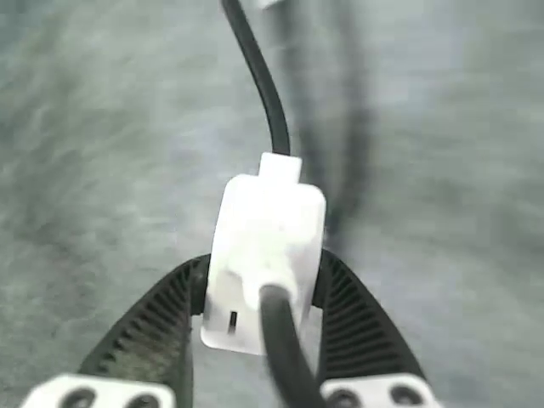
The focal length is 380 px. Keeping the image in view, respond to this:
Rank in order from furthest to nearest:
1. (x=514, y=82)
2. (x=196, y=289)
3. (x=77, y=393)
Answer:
(x=514, y=82) → (x=196, y=289) → (x=77, y=393)

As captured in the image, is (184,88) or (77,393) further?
(184,88)

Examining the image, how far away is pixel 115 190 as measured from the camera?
6.91 inches

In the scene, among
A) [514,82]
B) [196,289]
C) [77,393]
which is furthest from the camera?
[514,82]

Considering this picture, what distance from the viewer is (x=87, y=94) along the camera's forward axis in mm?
172

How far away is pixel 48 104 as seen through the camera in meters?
0.174

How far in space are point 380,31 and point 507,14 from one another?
49mm

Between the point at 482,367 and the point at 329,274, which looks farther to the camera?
the point at 482,367

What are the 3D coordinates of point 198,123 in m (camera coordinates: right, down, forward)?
(-0.031, -0.034, 0.171)

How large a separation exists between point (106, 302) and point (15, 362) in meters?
0.058

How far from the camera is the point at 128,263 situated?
0.587ft

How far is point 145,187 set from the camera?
17.5cm

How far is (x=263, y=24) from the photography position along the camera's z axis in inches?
6.44

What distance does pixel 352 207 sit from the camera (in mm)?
168

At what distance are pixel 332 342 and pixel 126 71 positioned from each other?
0.142m

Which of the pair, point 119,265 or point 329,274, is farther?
point 119,265

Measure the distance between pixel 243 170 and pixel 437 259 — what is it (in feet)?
0.307

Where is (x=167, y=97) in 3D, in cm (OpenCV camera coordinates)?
(-4.4, -4.5, 17.0)

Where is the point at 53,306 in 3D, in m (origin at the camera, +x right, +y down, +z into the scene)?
(-0.101, 0.050, 0.183)

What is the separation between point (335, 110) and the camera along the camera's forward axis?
6.46 inches

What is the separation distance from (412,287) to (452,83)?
0.289ft

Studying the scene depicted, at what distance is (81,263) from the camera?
0.589ft

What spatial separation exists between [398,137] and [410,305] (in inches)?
2.95
